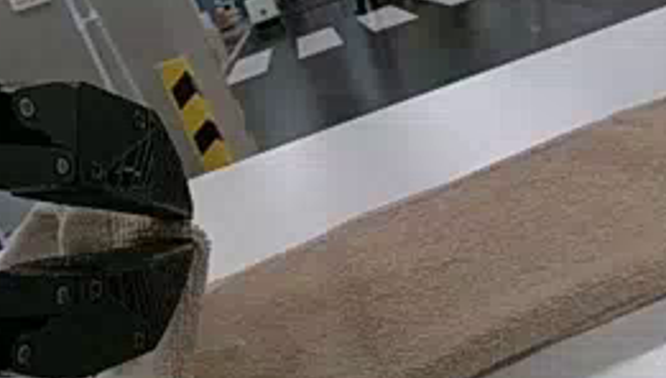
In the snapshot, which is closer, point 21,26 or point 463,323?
point 463,323

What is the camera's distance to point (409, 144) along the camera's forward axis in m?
0.466

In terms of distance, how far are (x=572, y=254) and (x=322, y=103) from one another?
415.8cm

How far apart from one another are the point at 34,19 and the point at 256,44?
7.133 meters

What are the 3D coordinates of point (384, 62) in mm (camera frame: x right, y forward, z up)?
(455, 4900, 1098)

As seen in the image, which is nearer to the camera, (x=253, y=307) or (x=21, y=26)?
(x=253, y=307)

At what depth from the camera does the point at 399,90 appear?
3881 mm

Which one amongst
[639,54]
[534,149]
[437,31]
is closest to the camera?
[534,149]

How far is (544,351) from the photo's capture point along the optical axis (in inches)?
8.23

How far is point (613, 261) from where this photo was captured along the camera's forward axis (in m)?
0.228

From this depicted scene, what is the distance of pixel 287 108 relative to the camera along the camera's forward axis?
14.973 feet

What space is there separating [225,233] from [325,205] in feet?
0.270

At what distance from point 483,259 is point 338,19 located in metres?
8.679

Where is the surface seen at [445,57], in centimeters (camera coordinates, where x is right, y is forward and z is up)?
(87.0, 427.9, 100.8)

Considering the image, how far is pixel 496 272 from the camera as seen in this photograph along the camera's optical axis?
0.815ft

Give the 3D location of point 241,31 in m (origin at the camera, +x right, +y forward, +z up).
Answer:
(-1.546, 9.821, 2.670)

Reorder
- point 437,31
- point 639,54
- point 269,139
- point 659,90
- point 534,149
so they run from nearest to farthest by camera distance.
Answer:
point 534,149, point 659,90, point 639,54, point 269,139, point 437,31

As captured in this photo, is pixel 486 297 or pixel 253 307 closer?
pixel 486 297

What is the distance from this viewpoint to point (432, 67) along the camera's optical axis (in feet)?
13.561

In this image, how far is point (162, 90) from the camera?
6.872ft

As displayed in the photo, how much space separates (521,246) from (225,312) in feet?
0.508

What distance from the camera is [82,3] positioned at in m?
1.948

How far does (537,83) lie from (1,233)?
2.273 metres
